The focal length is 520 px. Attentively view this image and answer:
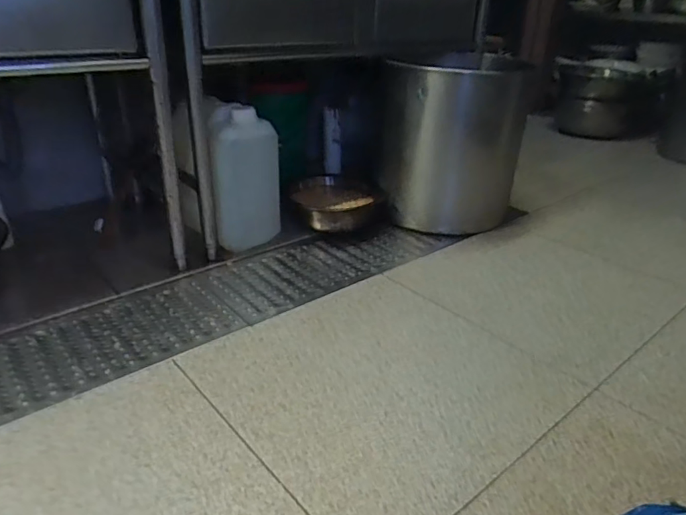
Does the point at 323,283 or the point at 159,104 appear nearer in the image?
the point at 159,104

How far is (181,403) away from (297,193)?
2.782 feet

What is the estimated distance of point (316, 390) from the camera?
96.4 centimetres

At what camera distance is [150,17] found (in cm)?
108.3

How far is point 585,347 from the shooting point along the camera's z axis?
3.577 ft

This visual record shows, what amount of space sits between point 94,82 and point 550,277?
4.536ft

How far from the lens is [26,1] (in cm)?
98.2

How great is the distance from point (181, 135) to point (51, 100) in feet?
1.755

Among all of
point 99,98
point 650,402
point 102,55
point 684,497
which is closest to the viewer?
point 684,497

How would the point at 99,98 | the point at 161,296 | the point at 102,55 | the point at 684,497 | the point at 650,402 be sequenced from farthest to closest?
the point at 99,98
the point at 161,296
the point at 102,55
the point at 650,402
the point at 684,497

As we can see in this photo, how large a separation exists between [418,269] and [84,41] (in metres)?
0.935

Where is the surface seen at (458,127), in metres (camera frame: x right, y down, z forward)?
(0.345, -0.387, 1.546)

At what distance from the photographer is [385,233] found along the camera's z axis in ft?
5.224

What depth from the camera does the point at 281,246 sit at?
150.5 centimetres

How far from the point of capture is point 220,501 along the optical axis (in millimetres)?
753

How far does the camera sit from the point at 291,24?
1.305 m

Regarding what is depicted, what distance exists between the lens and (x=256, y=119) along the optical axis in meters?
1.303

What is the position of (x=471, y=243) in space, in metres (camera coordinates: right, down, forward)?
(0.388, -0.042, 1.565)

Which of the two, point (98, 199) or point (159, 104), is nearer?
point (159, 104)

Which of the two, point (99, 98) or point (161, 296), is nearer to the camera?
point (161, 296)

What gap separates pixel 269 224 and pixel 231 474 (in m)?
0.774

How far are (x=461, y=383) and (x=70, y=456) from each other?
68.8 cm

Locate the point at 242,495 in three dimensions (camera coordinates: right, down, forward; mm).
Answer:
(-149, 351, 764)
